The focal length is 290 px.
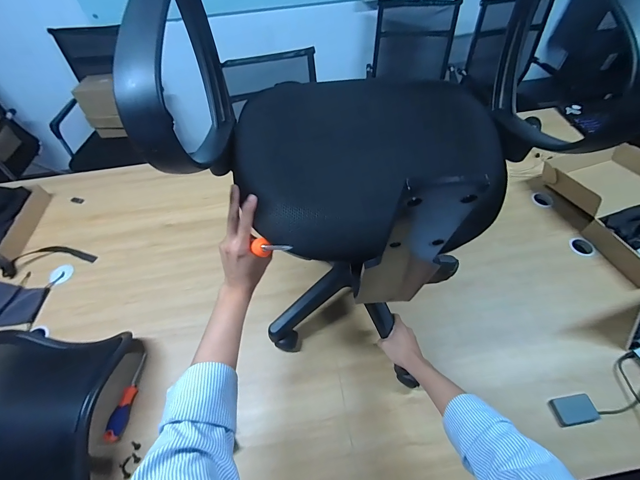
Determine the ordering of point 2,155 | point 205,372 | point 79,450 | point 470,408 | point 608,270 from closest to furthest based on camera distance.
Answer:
1. point 205,372
2. point 470,408
3. point 79,450
4. point 608,270
5. point 2,155

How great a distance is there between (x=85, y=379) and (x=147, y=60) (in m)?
0.723

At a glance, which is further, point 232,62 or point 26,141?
point 26,141

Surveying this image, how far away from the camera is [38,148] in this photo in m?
2.005

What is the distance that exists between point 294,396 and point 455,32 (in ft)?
7.065

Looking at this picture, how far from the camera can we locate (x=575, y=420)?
63.0 centimetres

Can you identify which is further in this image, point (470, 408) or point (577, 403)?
point (577, 403)

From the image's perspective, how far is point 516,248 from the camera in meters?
0.877

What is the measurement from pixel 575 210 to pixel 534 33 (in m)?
1.451

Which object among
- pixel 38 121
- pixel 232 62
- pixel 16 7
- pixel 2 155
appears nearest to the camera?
pixel 232 62

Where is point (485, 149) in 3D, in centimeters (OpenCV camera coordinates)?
(27.1, -14.8, 48.1)

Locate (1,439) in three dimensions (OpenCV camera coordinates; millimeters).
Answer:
(-714, 446, 654)

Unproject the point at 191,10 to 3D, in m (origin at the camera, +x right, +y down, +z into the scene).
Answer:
(-0.196, -0.348, 0.445)

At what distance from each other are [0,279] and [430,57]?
7.586 ft

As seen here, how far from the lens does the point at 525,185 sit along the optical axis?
106.8 centimetres

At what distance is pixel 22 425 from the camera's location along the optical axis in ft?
2.155

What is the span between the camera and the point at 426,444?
62.6 centimetres

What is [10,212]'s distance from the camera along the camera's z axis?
0.981 metres

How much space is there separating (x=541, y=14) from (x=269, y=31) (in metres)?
1.611

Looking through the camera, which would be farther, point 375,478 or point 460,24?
point 460,24

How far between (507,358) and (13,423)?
118.5 centimetres

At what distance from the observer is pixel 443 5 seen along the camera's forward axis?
1.657 metres

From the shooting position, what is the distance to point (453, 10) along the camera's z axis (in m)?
1.676
